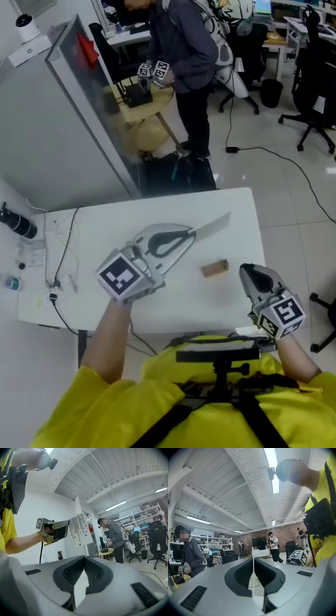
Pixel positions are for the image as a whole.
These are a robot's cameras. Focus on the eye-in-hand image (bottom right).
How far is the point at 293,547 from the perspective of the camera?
90.0cm

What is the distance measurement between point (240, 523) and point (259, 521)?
155.6 cm

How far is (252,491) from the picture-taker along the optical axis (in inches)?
49.20

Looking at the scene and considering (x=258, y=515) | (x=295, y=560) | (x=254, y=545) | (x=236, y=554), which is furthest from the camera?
(x=254, y=545)

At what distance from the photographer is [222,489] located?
3.853 ft

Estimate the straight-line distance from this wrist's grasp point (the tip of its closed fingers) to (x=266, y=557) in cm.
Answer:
179.8

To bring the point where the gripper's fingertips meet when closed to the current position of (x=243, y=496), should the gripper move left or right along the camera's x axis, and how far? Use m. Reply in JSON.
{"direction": "left", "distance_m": 0.322}

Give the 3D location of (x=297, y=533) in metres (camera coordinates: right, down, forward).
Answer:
(4.340, 0.113, 3.682)

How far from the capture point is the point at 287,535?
13.202ft

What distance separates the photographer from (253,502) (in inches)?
76.88

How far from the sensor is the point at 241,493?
1.44 metres

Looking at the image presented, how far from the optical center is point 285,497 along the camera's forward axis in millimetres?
1621

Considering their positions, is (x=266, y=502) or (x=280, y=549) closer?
(x=266, y=502)

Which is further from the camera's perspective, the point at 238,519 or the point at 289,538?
the point at 289,538

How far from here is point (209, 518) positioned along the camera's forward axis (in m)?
2.39

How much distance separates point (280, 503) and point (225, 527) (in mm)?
4186

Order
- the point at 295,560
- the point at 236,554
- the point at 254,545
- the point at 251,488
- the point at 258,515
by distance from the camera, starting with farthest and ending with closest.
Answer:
the point at 254,545 > the point at 258,515 > the point at 236,554 > the point at 251,488 > the point at 295,560

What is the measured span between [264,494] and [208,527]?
3938mm

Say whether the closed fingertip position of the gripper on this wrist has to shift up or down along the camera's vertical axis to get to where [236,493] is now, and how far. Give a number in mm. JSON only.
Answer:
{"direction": "up", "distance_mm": 1371}

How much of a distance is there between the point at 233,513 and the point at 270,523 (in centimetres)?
335.3

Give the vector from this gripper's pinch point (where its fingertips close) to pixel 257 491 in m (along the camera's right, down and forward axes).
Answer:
(0.158, -1.454, 1.321)

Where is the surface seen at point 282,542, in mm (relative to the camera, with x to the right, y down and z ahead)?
(2800, 997, 4096)

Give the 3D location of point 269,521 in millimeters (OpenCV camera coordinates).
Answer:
(1497, -861, 4056)

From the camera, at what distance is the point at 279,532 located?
4.34m

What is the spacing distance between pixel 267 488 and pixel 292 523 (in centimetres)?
442.9

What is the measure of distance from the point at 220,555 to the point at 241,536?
3.19 metres

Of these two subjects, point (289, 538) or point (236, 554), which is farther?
point (289, 538)
